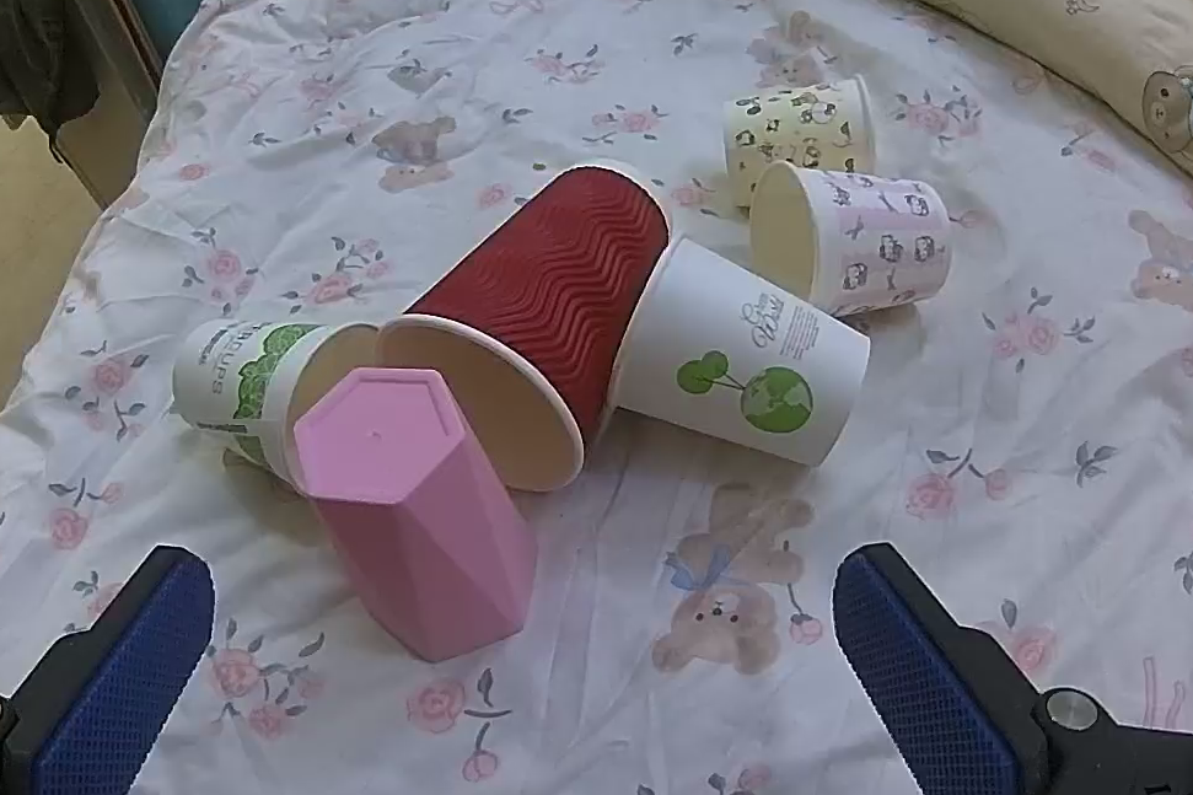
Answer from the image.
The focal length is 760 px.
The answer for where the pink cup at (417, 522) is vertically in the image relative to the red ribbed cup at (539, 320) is down.
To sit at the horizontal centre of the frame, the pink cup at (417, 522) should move right.
